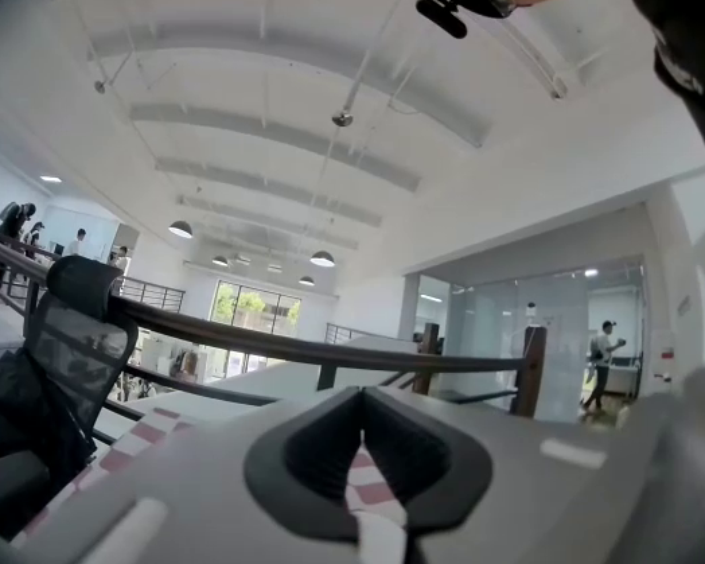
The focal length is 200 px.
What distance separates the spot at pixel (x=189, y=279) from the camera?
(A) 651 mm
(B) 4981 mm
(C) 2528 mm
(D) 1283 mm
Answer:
B
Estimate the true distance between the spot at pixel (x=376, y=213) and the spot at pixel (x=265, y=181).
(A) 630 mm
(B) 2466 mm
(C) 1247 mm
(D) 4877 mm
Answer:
B
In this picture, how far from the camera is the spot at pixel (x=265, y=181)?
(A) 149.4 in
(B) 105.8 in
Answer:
A
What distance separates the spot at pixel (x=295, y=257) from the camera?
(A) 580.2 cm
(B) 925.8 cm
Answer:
A
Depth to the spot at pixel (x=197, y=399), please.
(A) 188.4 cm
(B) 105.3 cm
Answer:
B
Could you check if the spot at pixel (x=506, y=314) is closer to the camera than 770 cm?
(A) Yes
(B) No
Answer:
A
